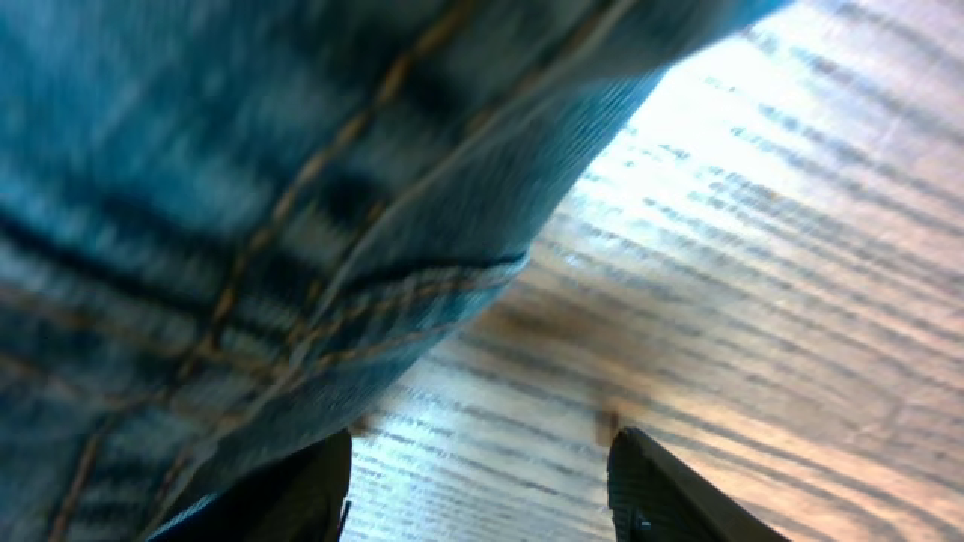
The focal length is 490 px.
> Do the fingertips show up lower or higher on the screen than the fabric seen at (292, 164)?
The fingertips are lower in the picture.
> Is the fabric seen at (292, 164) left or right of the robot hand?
My answer: left.
